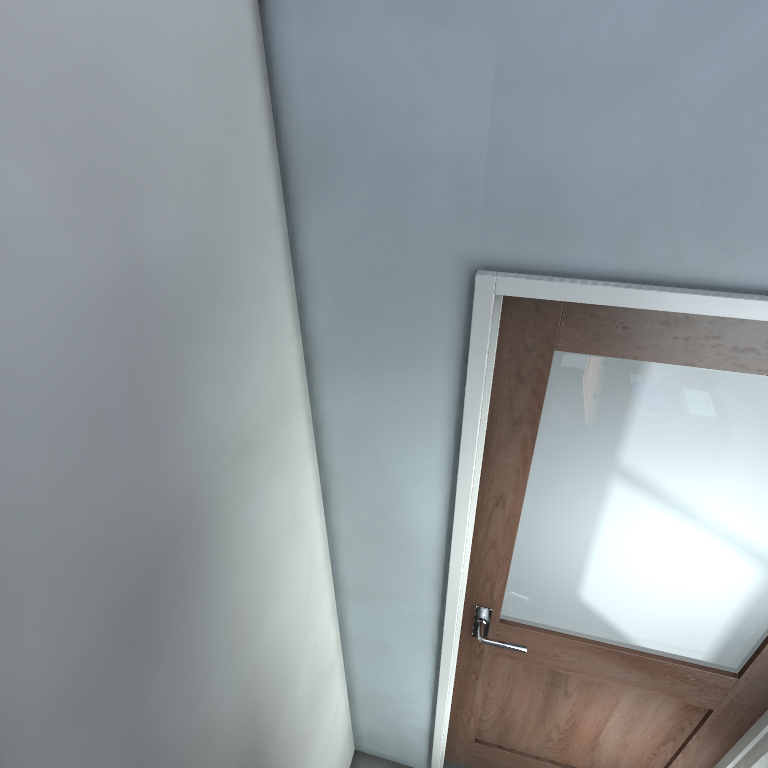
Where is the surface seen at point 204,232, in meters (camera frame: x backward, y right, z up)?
(-0.610, -0.210, 0.177)

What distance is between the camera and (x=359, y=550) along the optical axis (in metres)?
1.267

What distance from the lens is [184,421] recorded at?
0.623m

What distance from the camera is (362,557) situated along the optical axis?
1281 mm

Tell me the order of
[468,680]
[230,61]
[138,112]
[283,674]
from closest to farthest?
[138,112]
[230,61]
[283,674]
[468,680]

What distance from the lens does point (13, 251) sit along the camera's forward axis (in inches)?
15.10

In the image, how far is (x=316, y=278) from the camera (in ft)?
2.822

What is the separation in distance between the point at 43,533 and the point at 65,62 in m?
0.382

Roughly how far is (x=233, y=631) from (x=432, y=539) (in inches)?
19.22

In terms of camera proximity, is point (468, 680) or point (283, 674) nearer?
point (283, 674)

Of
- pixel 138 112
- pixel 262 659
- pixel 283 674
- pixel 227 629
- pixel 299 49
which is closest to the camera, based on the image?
pixel 138 112

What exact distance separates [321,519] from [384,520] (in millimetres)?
149

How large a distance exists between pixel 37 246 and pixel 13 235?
0.068 feet

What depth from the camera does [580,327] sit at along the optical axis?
0.843 m

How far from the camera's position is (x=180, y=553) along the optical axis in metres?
0.654

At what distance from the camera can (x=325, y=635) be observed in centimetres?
138.0

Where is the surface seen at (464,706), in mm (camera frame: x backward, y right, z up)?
(-1698, 262, -1052)

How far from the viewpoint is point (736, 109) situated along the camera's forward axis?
591 millimetres

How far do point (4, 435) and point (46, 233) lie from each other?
0.160 metres

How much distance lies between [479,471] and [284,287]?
0.523 m

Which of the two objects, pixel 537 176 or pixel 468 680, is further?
pixel 468 680

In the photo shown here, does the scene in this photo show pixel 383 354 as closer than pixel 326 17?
No

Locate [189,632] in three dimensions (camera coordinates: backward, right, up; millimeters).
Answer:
(-702, -262, -335)
